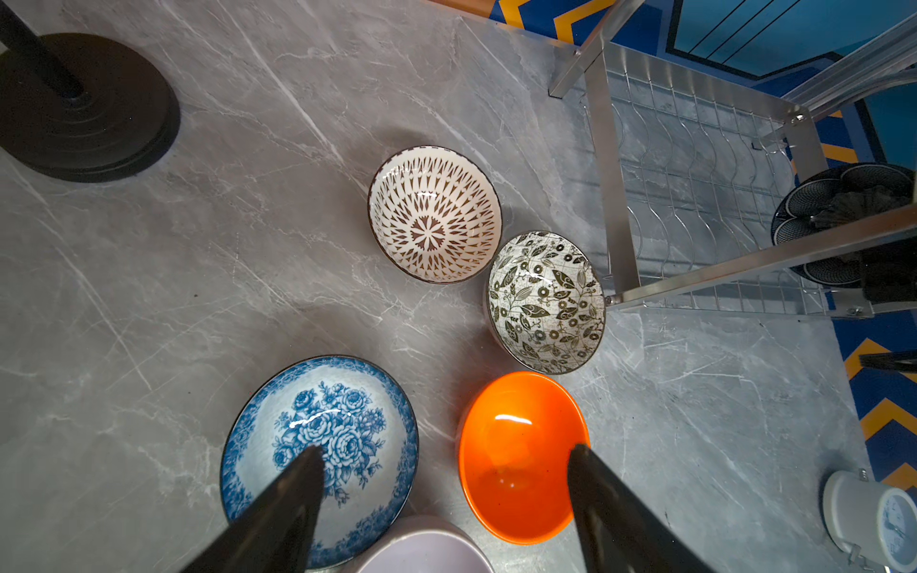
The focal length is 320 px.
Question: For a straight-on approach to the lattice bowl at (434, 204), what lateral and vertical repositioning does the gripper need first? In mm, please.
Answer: left 13, up 11

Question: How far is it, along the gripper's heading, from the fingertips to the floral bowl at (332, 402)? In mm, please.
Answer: 122

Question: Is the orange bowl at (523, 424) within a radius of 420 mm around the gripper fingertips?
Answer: Yes.

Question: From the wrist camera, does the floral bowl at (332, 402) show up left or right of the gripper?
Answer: left

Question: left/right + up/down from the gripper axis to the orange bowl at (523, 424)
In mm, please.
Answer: right 65, down 142

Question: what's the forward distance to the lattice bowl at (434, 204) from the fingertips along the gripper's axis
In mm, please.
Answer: 243

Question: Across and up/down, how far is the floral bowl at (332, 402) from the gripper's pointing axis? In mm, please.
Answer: left 90, down 104

